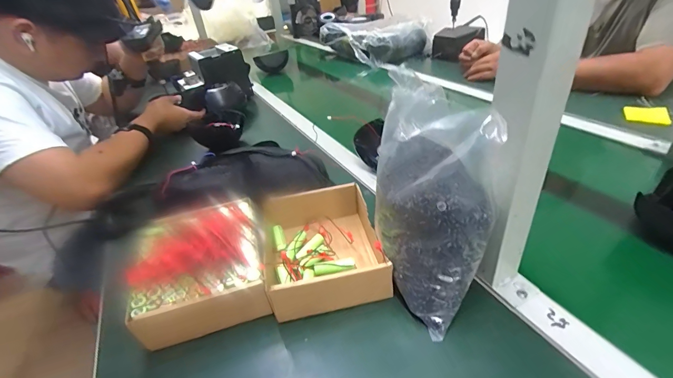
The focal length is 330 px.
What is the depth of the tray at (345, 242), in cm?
41.2
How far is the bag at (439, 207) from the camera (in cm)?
33.9
